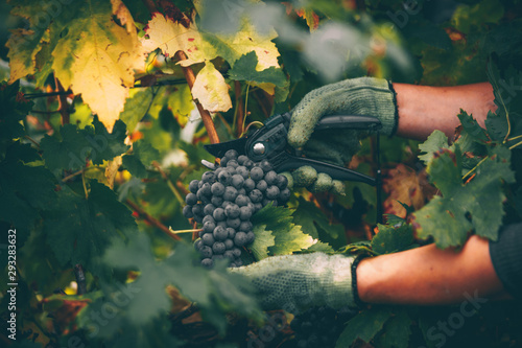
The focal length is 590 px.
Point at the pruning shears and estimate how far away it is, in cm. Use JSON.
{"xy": [287, 154], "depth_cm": 74.9}
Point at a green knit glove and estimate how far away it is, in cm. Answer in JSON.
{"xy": [302, 281], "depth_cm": 65.2}
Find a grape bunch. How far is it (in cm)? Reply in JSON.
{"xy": [232, 205], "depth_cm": 66.1}
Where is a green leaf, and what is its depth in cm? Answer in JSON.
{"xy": [465, 199], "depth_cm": 60.6}
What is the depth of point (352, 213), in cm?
98.2
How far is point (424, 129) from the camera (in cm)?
85.5
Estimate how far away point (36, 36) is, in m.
0.696
